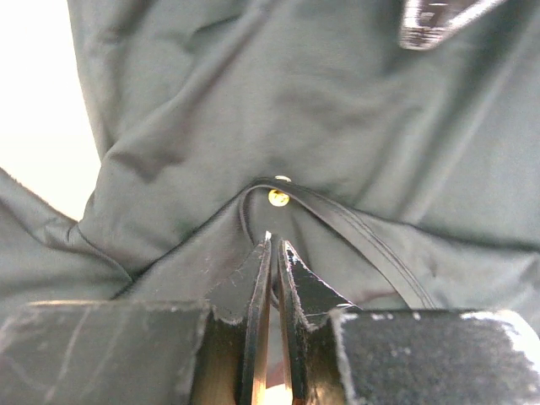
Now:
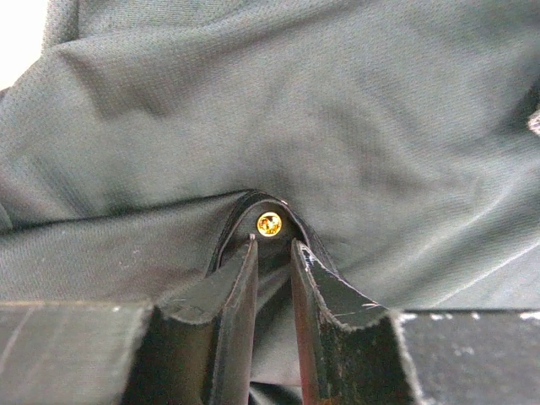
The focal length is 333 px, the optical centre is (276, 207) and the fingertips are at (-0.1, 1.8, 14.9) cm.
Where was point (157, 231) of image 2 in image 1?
[213, 238]
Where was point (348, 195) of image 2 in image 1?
[328, 146]
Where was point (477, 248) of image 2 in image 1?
[445, 133]
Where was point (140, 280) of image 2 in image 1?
[219, 277]
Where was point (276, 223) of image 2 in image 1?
[283, 193]
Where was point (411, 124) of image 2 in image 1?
[340, 76]
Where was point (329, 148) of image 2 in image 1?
[295, 123]
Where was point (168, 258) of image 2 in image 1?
[228, 252]
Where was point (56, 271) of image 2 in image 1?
[168, 294]
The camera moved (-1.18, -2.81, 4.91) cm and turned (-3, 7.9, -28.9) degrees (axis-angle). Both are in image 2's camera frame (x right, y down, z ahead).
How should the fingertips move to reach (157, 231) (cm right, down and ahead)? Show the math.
In image 1: (213, 238)
Lens distortion: small
Corrected for the turn = (213, 238) rotated by (3, -7.9, 28.9) degrees = (163, 175)
Disparity in y = 175 - 231 = -56 px
Pixels from centre = 175 - 207 = -32 px
Depth = (focal length × move down - pixels from centre × move ahead) / disparity = (333 × (-2.81) - (-32) × 4.91) / (-56) = (-935.73 - (-157.12)) / (-56) = -778.61 / (-56) = 13.9 cm
Right of the camera = (x - centre x) × depth / focal length = (157 - 276) × 13.9 / 333 = -5.0 cm
Down from the camera = (y - centre y) × depth / focal length = (231 - 207) × 13.9 / 333 = 1.0 cm
From the fingertips = (right, down, depth) - fingertips = (-5.0, 1.0, 13.9) - (-0.1, 1.8, 14.9) = (-4.9, -0.8, -1.0) cm
Between the fingers? maybe
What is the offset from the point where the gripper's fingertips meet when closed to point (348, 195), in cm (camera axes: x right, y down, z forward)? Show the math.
In image 1: (328, 146)
Lens distortion: small
Corrected for the turn = (328, 146) rotated by (3, -7.9, 28.9) degrees = (311, 151)
Disparity in y = 151 - 195 = -44 px
Pixels from centre = 151 - 207 = -56 px
Depth = (focal length × move down - pixels from centre × move ahead) / disparity = (333 × (-2.81) - (-56) × 4.91) / (-44) = (-935.73 - (-274.96)) / (-44) = -660.77 / (-44) = 15.0 cm
Right of the camera = (x - centre x) × depth / focal length = (348 - 276) × 15.0 / 333 = 3.2 cm
Down from the camera = (y - centre y) × depth / focal length = (195 - 207) × 15.0 / 333 = -0.5 cm
From the fingertips = (right, down, depth) - fingertips = (3.2, -0.5, 15.0) - (-0.1, 1.8, 14.9) = (3.3, -2.3, 0.1) cm
Between the fingers? no
